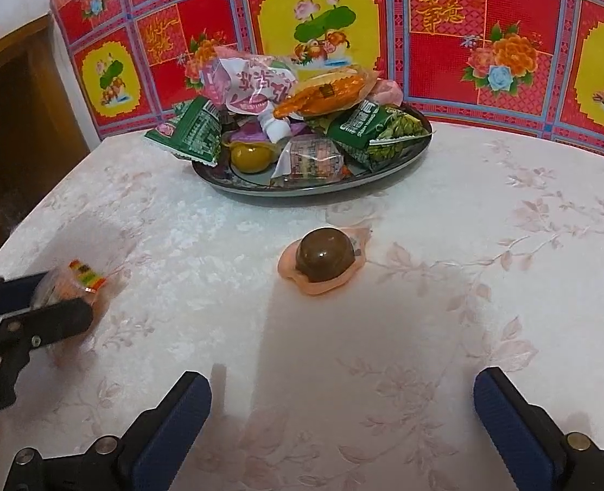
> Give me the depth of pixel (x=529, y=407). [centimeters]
Looks like 6.5 centimeters.
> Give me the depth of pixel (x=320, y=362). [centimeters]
Looks like 12.3 centimeters.
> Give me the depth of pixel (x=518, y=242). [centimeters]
Looks like 14.8 centimeters.
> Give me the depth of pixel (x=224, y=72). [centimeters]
Looks like 20.3 centimeters.
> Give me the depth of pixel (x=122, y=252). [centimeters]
Looks like 19.7 centimeters.
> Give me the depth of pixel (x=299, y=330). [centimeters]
Looks like 13.5 centimeters.
